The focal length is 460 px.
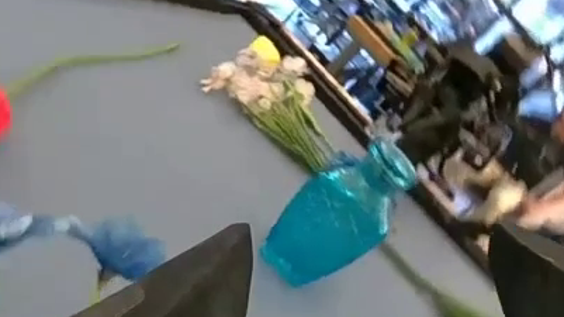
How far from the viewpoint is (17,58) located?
0.332 metres

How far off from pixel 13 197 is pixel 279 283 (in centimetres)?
18.8

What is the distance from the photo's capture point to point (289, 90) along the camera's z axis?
58.5 centimetres

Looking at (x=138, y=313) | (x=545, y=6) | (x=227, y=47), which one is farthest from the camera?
(x=545, y=6)

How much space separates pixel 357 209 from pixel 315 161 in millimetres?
219

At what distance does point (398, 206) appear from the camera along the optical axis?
2.218 ft

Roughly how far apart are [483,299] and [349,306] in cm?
35.9

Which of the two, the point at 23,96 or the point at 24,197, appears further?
the point at 23,96

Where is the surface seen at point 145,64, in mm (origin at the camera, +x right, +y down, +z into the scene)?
(-127, -88, 445)

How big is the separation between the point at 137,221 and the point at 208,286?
0.236 metres

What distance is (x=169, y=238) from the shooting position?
309 mm

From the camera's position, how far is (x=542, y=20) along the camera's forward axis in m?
3.553

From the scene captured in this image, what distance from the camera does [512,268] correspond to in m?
0.090

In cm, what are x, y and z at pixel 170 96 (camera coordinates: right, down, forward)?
(-10.2, -5.7, 43.6)

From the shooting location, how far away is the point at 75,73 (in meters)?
0.363

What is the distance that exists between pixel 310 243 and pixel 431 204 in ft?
1.484

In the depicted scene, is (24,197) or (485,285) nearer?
(24,197)

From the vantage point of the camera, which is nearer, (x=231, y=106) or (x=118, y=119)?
(x=118, y=119)

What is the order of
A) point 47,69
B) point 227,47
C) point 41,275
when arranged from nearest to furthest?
1. point 41,275
2. point 47,69
3. point 227,47

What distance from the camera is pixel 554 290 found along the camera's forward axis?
7.5cm

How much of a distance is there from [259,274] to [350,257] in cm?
7.1

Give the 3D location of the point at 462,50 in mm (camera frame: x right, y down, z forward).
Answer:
(222, -133, 542)

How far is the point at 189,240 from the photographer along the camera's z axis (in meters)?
0.320
